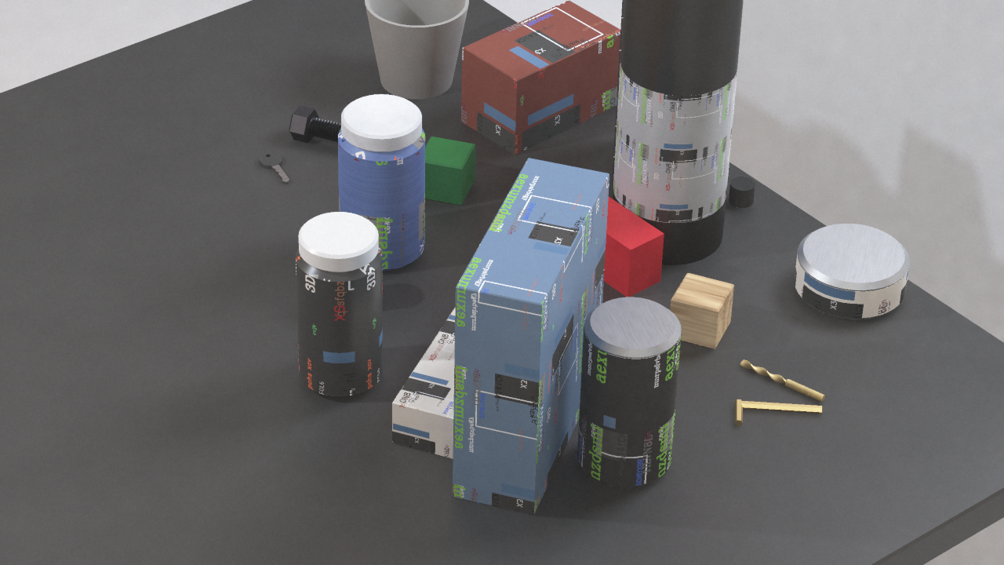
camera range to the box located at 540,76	7.2 ft.
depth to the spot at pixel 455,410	6.0 ft.
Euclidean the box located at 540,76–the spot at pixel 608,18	5.1 ft.
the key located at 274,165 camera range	7.2 ft.
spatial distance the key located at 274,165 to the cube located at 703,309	1.3 ft.
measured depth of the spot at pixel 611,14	12.2 ft.
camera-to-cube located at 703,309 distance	6.5 ft.
